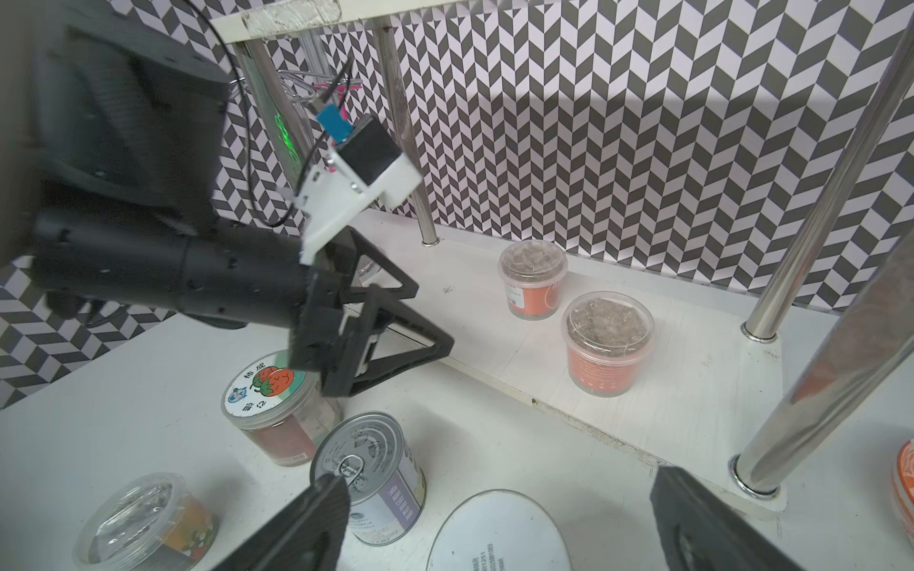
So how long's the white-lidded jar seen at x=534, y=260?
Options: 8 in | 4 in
4 in
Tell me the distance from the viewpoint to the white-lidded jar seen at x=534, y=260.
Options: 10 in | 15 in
15 in
